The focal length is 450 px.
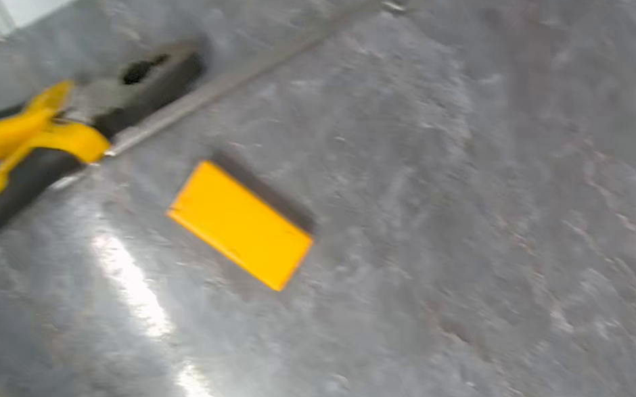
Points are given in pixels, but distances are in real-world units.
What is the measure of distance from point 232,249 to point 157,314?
0.053 m

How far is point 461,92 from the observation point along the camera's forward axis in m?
0.233

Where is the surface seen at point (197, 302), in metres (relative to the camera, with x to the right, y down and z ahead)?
(-0.059, 0.050, 0.230)

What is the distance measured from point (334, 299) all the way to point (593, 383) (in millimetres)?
165

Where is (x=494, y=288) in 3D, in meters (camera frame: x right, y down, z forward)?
(0.098, 0.047, 0.240)

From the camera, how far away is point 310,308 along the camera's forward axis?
23.4 cm

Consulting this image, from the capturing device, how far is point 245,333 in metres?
0.232

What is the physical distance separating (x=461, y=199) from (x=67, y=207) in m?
0.193

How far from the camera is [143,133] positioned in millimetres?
212

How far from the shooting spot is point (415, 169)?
0.766ft

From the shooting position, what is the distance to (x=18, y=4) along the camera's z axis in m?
0.229

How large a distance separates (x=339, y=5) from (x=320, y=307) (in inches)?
5.48

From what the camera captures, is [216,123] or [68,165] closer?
[68,165]

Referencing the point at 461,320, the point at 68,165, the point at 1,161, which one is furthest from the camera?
the point at 461,320

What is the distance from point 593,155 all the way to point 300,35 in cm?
16.6

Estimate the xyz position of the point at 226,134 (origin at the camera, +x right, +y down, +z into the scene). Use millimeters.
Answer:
(-42, -27, 227)

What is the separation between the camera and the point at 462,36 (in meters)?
0.232

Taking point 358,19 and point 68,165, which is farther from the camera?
point 358,19

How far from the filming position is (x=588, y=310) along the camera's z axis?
245mm

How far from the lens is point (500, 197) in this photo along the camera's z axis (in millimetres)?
237

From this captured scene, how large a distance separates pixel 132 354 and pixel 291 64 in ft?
0.509

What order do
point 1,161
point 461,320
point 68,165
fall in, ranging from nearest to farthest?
point 68,165 → point 1,161 → point 461,320
